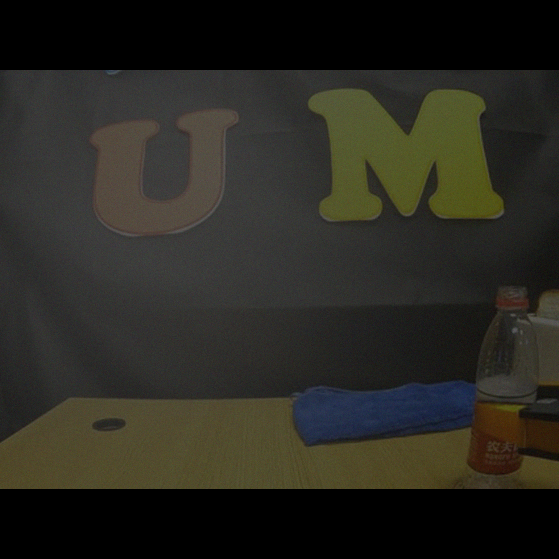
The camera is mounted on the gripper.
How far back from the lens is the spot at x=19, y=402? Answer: Roughly 69.2 centimetres
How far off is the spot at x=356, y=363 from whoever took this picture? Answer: Roughly 67.9 centimetres
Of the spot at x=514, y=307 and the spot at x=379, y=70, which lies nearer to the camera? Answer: The spot at x=514, y=307
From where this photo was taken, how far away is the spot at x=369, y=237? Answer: Roughly 68.8 centimetres
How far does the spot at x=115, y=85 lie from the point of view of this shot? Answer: Roughly 77.8 centimetres
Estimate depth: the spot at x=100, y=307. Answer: Roughly 71.1 centimetres
